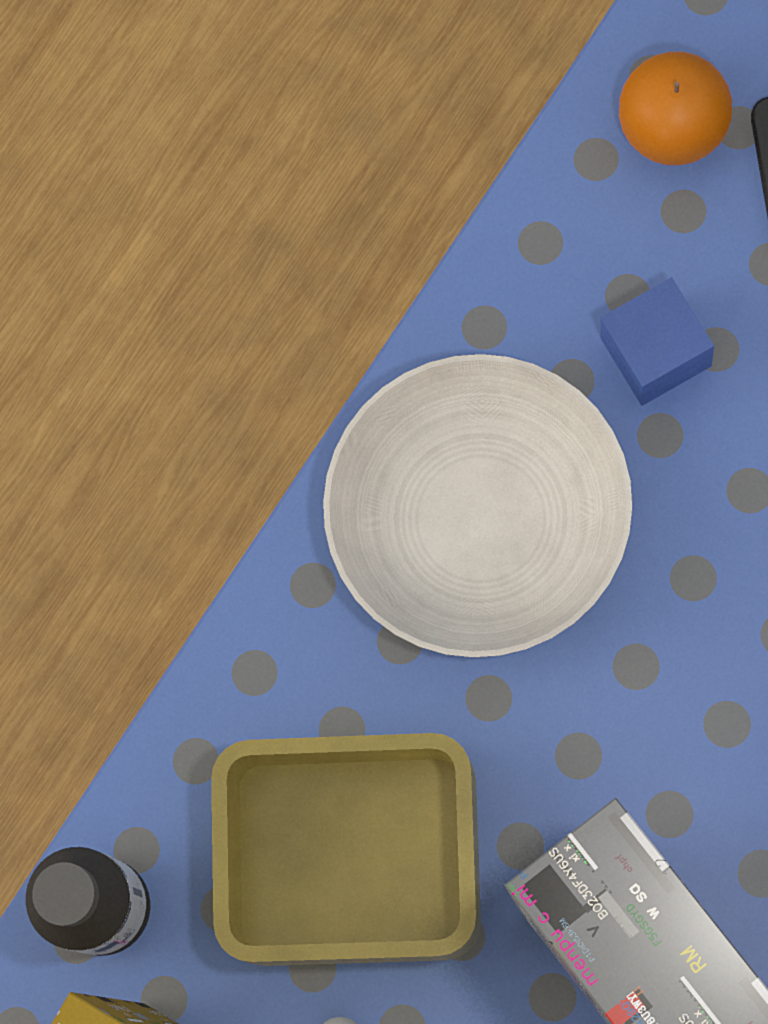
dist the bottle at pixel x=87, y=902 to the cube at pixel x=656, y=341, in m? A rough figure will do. 0.4
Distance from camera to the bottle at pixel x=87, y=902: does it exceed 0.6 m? yes
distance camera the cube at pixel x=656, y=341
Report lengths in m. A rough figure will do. 1.4
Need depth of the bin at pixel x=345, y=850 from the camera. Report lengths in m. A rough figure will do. 1.4
